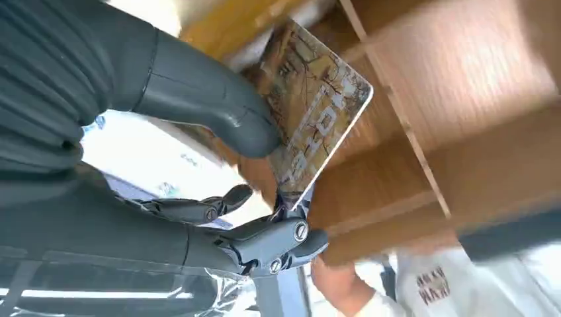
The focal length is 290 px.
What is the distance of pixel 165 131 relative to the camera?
0.777 feet

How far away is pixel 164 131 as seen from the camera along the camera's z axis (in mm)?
236

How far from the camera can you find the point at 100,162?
24.6 centimetres

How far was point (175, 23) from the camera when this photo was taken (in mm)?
199

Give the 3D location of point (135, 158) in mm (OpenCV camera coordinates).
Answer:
(-127, -2, 250)

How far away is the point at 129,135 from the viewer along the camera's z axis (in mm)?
231

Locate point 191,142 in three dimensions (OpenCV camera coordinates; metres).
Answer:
(-0.080, -0.016, 0.257)

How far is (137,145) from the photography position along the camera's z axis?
241mm

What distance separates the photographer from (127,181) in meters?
0.271

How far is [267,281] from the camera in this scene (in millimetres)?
1239
